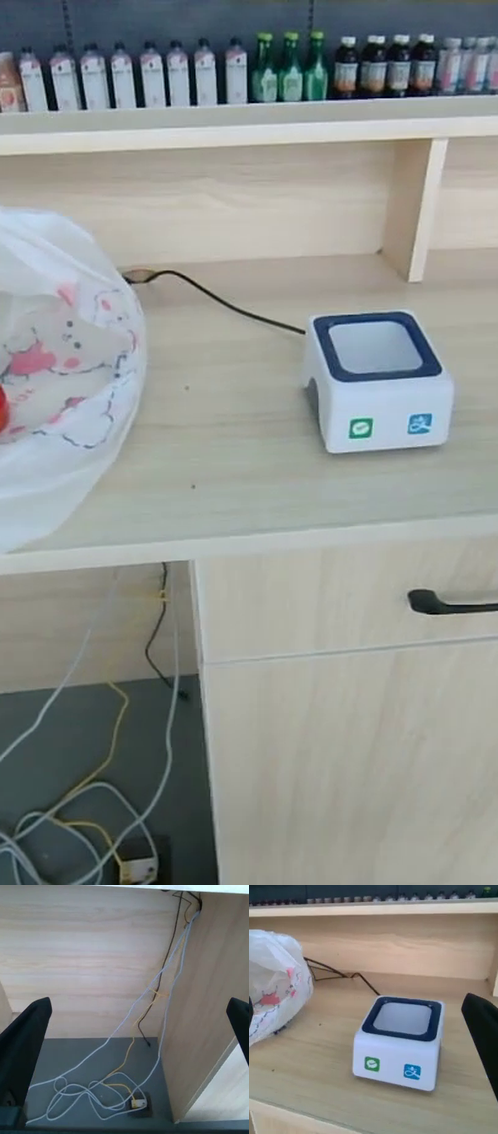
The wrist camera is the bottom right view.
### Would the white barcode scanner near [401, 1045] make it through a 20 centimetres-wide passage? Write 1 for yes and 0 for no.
1

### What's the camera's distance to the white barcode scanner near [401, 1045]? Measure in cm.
28.7

